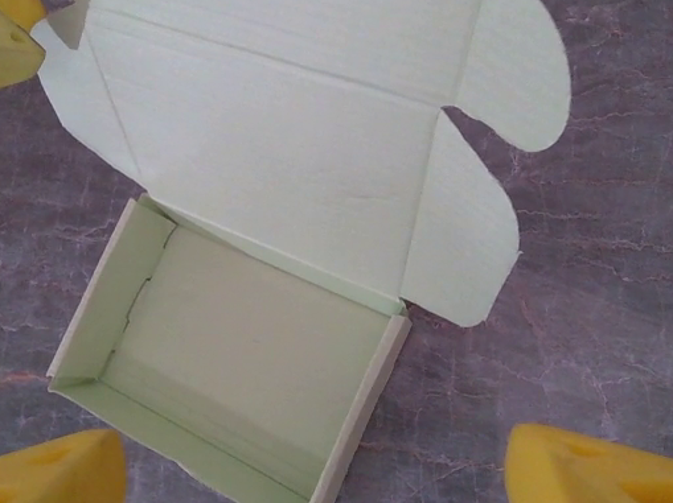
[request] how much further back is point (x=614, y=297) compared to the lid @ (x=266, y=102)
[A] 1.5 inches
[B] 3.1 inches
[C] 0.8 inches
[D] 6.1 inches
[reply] [B] 3.1 inches
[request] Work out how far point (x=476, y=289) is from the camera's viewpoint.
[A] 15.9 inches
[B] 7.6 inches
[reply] [B] 7.6 inches
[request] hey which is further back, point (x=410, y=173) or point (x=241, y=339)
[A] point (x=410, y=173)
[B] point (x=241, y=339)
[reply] [B] point (x=241, y=339)
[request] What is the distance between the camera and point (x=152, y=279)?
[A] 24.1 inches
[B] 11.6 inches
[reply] [B] 11.6 inches
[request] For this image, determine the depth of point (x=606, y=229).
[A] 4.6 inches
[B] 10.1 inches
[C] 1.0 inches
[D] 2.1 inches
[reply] [B] 10.1 inches
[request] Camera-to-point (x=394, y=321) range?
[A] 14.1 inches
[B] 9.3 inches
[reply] [B] 9.3 inches
